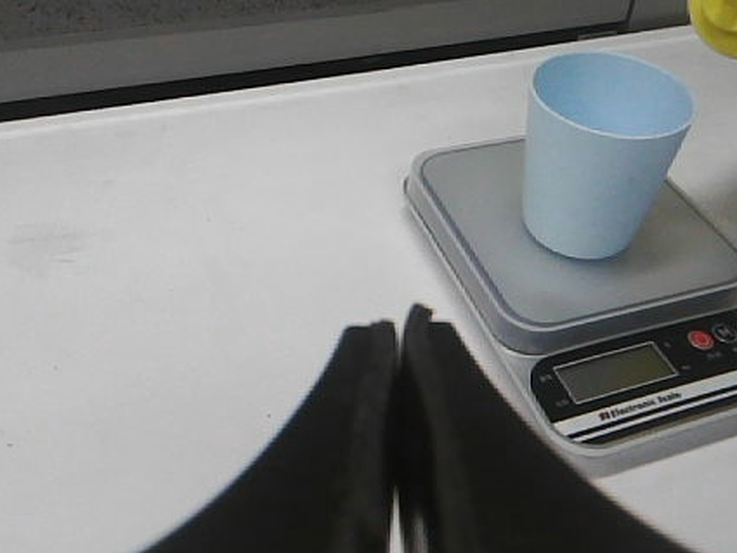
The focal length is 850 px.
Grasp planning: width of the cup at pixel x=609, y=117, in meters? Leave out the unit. 0.067
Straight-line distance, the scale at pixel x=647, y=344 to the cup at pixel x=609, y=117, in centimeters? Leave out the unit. 11.3
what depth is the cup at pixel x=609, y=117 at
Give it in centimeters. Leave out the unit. 42.9
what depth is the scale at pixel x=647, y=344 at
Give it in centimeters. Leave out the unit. 40.0
